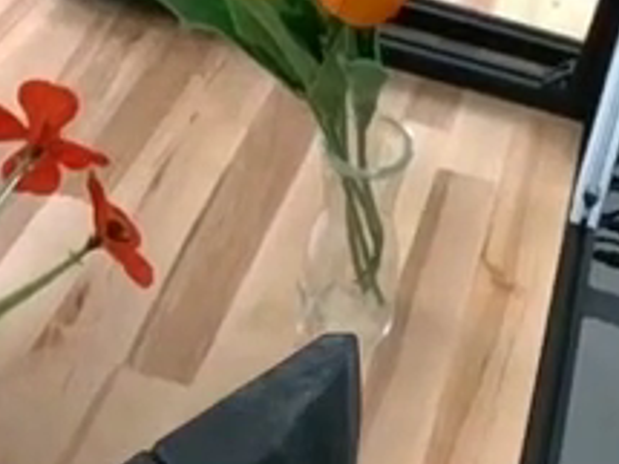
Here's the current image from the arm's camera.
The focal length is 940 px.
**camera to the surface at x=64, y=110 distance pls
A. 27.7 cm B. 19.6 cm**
A. 27.7 cm

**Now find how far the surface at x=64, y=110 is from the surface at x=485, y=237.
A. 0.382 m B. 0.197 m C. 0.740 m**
A. 0.382 m

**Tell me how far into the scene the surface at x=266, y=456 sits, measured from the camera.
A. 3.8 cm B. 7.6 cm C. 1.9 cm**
B. 7.6 cm

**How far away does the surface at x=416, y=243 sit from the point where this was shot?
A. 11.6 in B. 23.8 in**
B. 23.8 in

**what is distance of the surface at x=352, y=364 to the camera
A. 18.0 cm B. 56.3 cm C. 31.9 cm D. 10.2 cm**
D. 10.2 cm

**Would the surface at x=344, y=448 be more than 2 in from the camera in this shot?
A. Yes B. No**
A. Yes

